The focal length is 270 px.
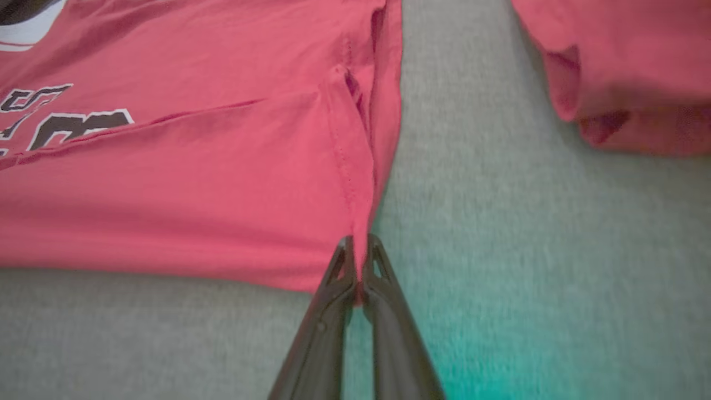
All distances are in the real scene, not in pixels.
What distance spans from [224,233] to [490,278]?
0.350 ft

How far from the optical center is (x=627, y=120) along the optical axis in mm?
100

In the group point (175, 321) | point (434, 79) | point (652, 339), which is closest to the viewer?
point (652, 339)

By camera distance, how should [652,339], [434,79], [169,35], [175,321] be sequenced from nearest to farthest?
[652,339] < [175,321] < [434,79] < [169,35]

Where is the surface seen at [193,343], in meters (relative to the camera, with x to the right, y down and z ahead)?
(-0.065, 0.049, 0.108)

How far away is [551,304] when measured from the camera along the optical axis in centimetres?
9.5

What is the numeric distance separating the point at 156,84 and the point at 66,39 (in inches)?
4.46

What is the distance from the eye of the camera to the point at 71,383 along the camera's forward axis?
110mm

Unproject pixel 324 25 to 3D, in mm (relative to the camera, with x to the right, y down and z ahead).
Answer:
(-19, -117, 161)

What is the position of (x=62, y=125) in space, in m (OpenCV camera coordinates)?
(-0.170, -0.056, 0.150)

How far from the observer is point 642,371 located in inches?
3.32

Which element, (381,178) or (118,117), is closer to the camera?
(381,178)

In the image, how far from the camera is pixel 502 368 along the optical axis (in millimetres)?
91

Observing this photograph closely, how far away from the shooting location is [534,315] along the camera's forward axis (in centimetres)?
9.5

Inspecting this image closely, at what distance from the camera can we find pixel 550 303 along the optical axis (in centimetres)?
9.5

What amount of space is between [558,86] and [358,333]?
12.8 centimetres

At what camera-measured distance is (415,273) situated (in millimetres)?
105

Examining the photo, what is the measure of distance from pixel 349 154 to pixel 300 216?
3.3 cm

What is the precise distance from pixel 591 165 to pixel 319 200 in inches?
4.53

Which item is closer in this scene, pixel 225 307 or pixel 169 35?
pixel 225 307

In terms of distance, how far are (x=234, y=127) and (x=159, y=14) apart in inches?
6.00

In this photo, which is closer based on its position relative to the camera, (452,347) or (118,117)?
(452,347)

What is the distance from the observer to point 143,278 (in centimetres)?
11.9
